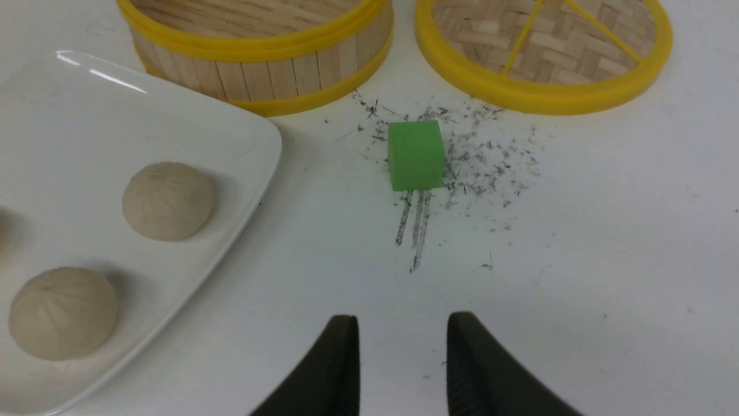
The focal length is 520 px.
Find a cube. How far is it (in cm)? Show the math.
Location: (417, 158)
Opposite edges: (414, 121), (418, 190)
Span in pixels = √((418 − 414)² + (190 − 121)²) = 69 px
Physical span ≈ 4.7 cm
Distance = focal length × physical span ÷ span in pixels = 520 × 4.7 ÷ 69 = 35.4 cm
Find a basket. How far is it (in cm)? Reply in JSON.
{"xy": [275, 55], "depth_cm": 36.6}
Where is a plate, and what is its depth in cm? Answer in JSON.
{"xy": [99, 120], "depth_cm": 39.7}
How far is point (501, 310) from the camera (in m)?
0.313
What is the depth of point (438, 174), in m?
0.355
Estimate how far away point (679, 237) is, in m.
0.344
